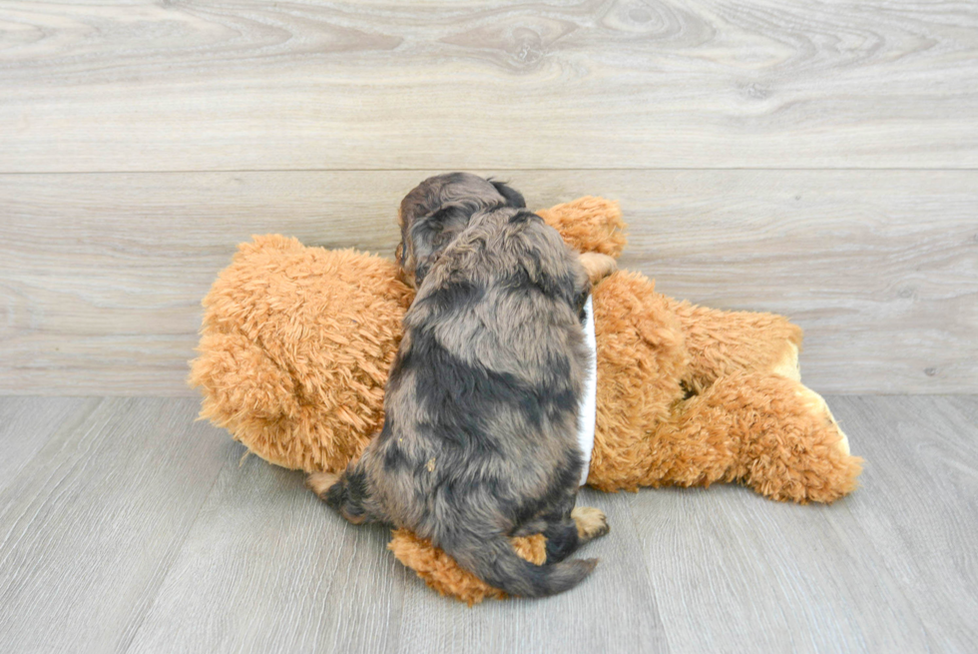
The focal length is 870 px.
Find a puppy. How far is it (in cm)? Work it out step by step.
Position in the image: (482, 393)
Edge pixels: (482, 181), (482, 576)
Size in the image = 576 − 181 = 395 px
Actual size ≈ 23.6 cm
Distance = focal length × actual size ÷ size in the image = 870 × 23.6 ÷ 395 = 52.0 cm
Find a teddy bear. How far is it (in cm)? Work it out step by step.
Position in the image: (648, 381)
Edge pixels: (199, 346), (832, 416)
Size in the image = √((832 − 199)² + (416 − 346)²) = 637 px
Actual size ≈ 43.4 cm
Distance = focal length × actual size ÷ size in the image = 870 × 43.4 ÷ 637 = 59.3 cm
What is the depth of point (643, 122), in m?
0.64
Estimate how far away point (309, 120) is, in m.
0.64
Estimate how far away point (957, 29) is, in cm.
62.1
